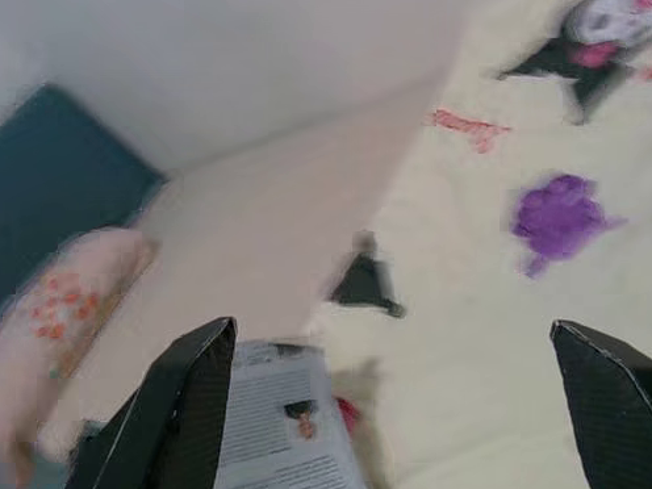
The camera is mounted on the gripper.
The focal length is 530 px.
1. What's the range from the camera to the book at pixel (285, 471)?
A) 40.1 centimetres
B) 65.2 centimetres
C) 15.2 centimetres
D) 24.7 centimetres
A
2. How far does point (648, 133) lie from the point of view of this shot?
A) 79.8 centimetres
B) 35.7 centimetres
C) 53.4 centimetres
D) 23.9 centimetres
C
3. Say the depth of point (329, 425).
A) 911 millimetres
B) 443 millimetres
B
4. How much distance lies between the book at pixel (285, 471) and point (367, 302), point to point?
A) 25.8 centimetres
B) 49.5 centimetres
A
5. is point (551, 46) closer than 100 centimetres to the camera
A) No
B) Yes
B
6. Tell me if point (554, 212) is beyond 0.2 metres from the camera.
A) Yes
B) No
A
